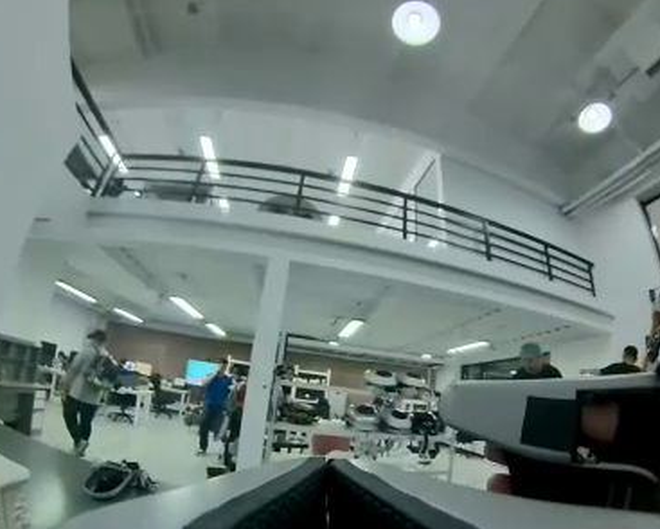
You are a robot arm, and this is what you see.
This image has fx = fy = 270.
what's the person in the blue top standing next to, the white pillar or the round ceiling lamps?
they're standing near the white pillar.
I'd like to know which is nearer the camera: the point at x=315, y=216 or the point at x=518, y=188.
The point at x=315, y=216 is closer.
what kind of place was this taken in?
it looks like a big indoor office or workshop with white walls and a high ceiling.
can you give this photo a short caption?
busy workshop beneath a mezzanine
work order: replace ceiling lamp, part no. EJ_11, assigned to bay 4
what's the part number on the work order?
EJ_11
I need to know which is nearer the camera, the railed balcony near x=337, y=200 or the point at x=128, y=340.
The railed balcony near x=337, y=200 is closer.
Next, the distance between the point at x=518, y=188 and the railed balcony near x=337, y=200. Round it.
Somewhere around 3.8 m.
